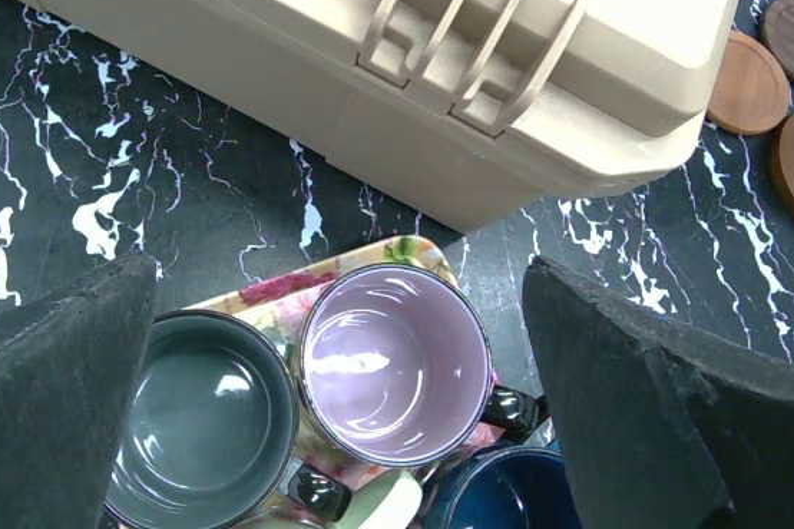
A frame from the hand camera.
**Pushing the dark green ceramic mug over toward the mauve cup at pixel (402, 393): left or right, camera view? Answer in JSON.**
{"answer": "right"}

**If the dark green ceramic mug were moved farther out on its current side of the gripper, which way would it go in the image, right or left? Answer in JSON.**
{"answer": "left"}

